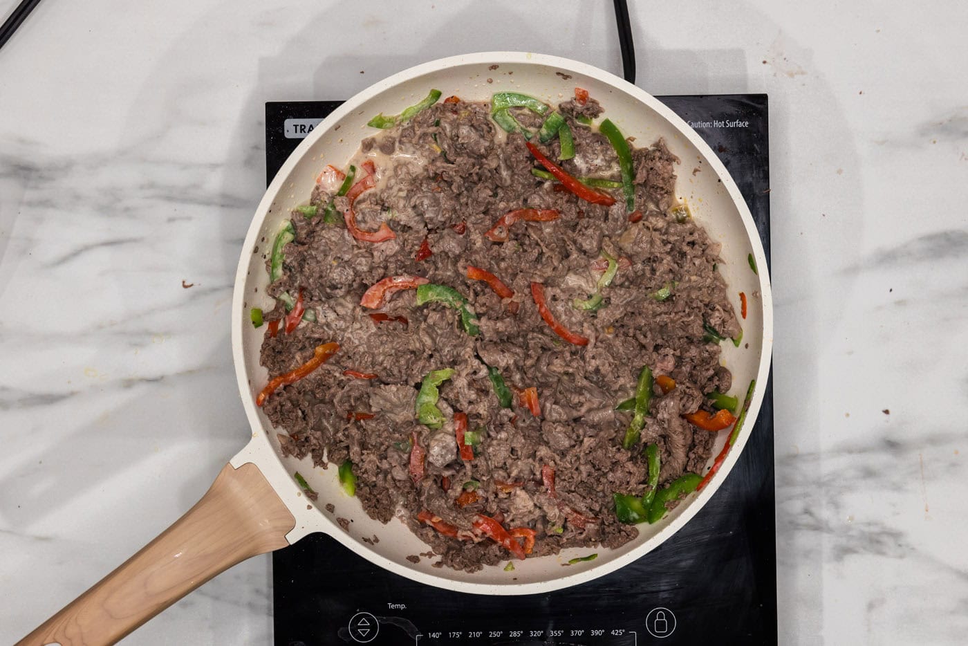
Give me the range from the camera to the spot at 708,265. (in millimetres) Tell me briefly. The range from the camera to the spot at 708,265 is 571 mm.
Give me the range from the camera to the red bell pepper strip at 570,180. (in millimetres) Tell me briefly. The range from the camera to the red bell pepper strip at 570,180 is 574 mm.
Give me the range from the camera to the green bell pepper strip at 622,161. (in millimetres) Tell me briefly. The range from the camera to the green bell pepper strip at 622,161 is 577 mm.
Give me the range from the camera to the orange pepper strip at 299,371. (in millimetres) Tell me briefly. The range from the camera to the orange pepper strip at 299,371 is 568 mm.
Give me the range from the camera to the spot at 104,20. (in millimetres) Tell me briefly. The range from the camera to the spot at 104,20 is 637 mm.
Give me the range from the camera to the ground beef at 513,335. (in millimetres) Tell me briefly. The range from the camera to the ground beef at 513,335 is 576 mm.
